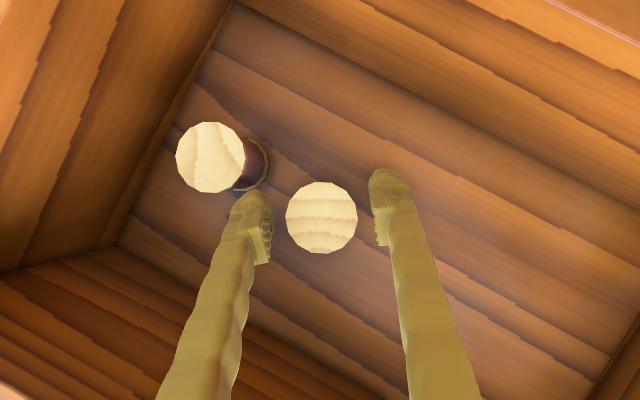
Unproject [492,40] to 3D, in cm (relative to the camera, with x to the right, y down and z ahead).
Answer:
(6.1, -5.6, 11.8)

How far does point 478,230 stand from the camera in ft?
0.669

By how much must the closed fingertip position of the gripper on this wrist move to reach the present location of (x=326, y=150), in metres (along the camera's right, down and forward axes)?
(0.004, -0.033, 0.035)

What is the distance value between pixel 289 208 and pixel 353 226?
31 mm

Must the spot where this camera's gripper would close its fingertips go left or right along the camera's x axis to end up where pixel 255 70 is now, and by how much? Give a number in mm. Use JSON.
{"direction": "left", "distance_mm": 41}

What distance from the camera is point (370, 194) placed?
0.166 meters

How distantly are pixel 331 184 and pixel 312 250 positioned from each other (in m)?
0.032

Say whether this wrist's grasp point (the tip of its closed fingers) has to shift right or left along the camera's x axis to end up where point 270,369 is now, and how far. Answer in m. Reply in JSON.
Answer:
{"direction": "left", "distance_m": 0.027}

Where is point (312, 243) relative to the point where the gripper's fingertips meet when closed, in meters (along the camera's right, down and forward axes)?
(-0.004, 0.018, -0.017)

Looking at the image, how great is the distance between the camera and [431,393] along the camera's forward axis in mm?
61

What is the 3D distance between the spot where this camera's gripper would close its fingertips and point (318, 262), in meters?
0.054

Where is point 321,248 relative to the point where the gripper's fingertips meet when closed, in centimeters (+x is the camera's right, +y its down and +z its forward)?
(0.0, 2.1, -1.7)

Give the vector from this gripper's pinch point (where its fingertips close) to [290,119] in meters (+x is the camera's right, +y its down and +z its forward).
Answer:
(-0.019, -0.052, 0.035)

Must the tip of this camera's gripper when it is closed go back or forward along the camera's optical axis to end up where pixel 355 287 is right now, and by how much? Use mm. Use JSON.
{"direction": "forward", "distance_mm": 37}

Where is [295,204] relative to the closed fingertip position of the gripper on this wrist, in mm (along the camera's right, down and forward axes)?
(-12, 0, -17)

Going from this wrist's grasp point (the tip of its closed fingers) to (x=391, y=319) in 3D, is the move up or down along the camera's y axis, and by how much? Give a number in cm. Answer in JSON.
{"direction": "down", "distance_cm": 7.3}

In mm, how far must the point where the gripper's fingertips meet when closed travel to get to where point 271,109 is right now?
75

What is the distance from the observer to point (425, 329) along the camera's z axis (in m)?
0.075

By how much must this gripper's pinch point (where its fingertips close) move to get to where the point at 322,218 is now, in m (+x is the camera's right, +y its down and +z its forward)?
(0.001, 0.007, -0.018)

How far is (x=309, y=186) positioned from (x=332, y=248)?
0.101 feet
